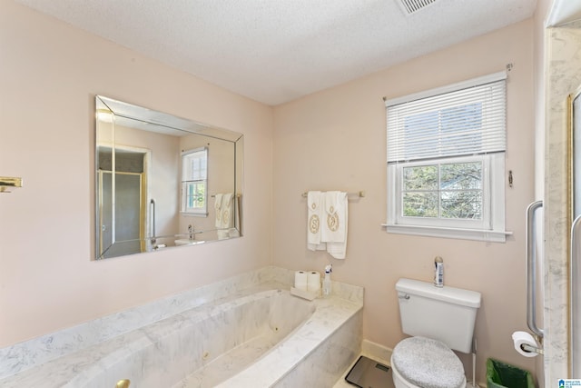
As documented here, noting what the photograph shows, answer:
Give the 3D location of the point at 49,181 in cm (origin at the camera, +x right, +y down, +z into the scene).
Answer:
(-131, -7, 137)

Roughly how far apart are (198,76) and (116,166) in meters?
0.96

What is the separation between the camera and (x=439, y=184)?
1746 millimetres

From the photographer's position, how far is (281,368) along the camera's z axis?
1.32 m

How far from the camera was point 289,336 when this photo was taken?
1637mm

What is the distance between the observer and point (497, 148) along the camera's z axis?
1.53 meters

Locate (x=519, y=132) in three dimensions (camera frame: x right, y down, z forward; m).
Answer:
(1.34, -0.36, 1.47)

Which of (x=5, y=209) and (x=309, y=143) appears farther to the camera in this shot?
(x=309, y=143)

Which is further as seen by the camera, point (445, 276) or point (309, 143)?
point (309, 143)

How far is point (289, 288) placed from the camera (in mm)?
2416

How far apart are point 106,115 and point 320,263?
6.44ft

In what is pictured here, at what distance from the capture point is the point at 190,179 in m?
2.05

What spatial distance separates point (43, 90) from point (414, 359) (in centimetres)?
249

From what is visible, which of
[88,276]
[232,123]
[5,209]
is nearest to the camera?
[5,209]

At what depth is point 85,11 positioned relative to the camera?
4.38 feet

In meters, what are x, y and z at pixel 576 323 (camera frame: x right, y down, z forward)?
(0.94, 0.43, 0.83)

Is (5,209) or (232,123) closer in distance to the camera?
(5,209)

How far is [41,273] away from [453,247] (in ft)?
7.97

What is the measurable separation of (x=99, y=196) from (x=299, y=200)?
1.57 m

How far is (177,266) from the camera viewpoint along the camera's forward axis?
6.33 feet

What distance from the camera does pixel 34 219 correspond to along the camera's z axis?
132 centimetres

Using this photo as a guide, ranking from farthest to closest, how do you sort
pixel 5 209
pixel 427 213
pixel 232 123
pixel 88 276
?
pixel 232 123, pixel 427 213, pixel 88 276, pixel 5 209

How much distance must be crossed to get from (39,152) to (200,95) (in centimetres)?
111
